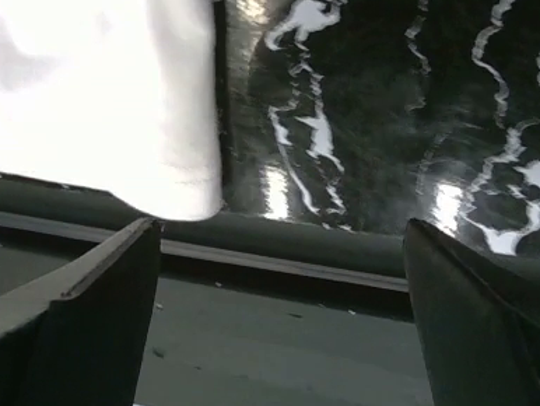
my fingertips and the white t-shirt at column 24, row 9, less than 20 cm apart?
Yes
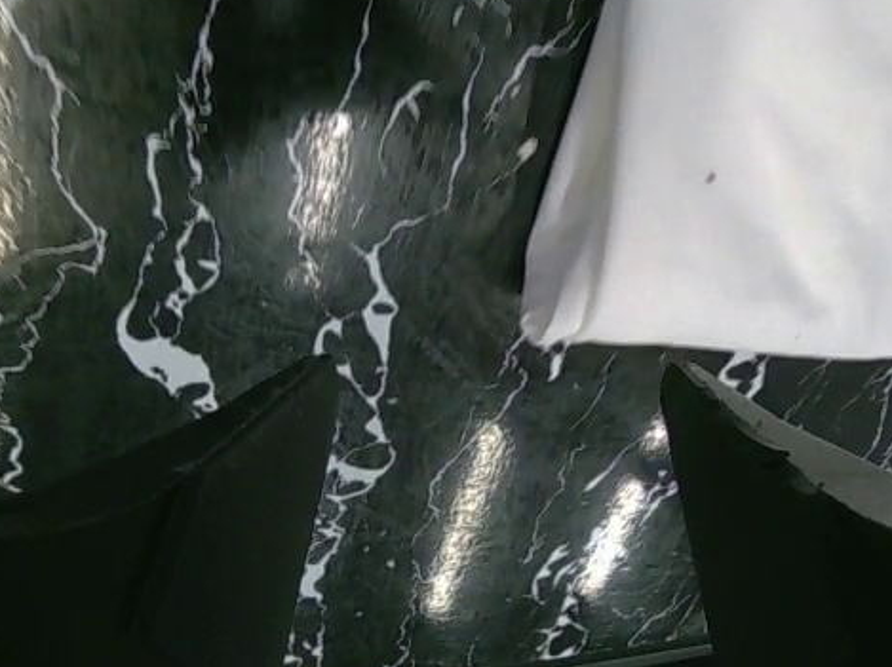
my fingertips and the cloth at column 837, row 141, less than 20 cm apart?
Yes
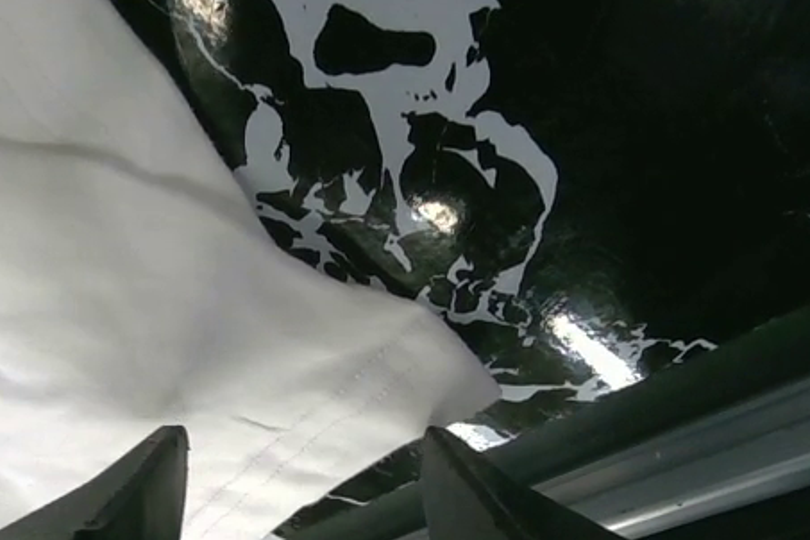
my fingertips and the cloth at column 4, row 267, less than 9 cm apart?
Yes
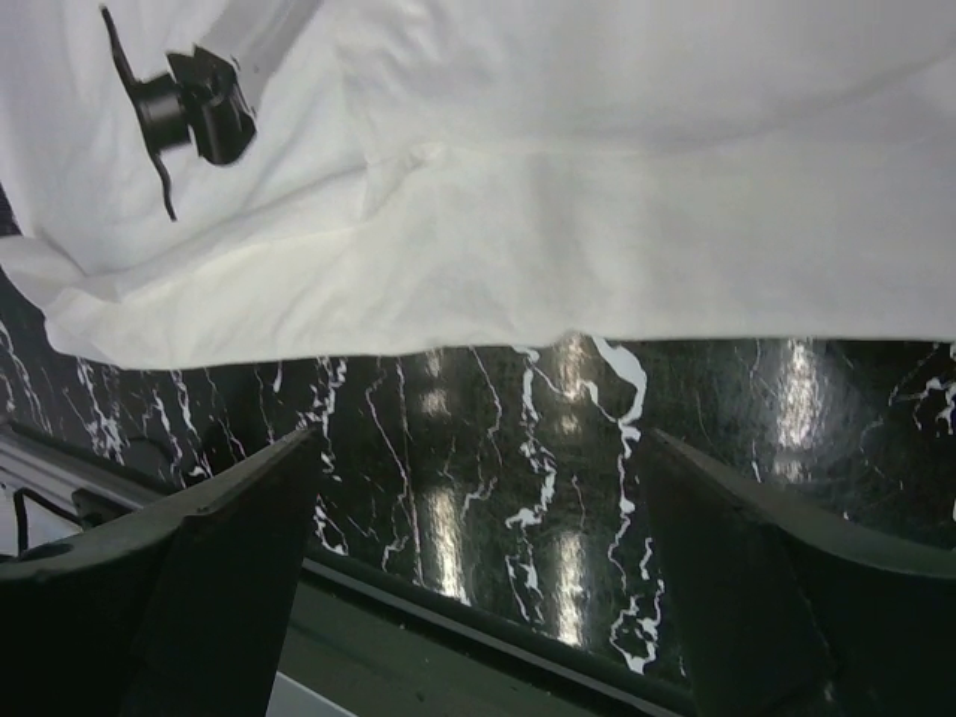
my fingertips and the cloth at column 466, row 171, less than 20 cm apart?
Yes
